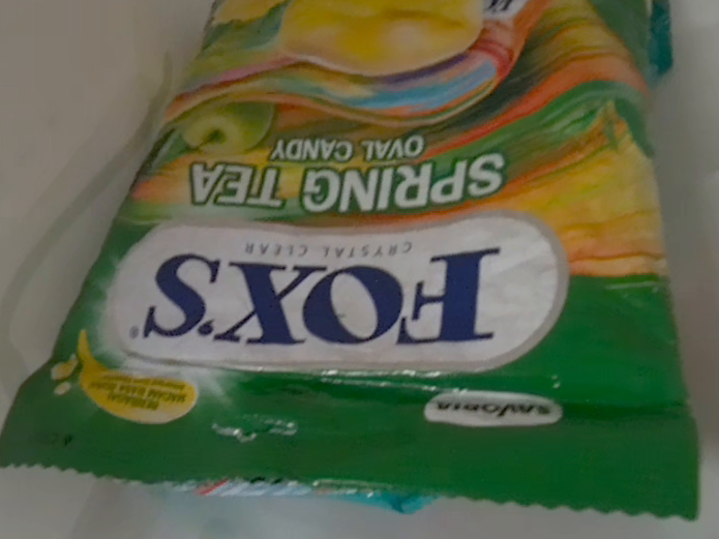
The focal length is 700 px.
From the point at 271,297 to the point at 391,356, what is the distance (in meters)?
0.033

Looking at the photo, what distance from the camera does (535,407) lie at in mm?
132

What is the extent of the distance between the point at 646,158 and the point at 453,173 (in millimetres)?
39

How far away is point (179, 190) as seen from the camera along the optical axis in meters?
0.184

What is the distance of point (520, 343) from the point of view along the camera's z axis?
13.9 cm

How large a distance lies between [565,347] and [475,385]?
18 millimetres

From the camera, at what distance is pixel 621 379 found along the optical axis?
131 millimetres

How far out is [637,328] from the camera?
0.445 feet

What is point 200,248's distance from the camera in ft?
0.564

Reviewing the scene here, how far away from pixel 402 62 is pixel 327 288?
0.201 feet

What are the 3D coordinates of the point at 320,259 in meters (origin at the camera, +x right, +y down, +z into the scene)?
(-0.010, -0.001, 0.163)

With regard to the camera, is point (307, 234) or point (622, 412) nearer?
point (622, 412)

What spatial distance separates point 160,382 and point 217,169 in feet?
0.185

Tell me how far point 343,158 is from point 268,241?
1.07 inches

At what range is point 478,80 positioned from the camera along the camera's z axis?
0.180m

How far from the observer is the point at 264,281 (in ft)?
0.535

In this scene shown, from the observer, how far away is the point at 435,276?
0.502ft

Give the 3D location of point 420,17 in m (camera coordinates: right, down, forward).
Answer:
(0.014, -0.056, 0.193)

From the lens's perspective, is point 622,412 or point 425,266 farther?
point 425,266

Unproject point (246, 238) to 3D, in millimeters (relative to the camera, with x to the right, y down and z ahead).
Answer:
(-28, -6, 171)
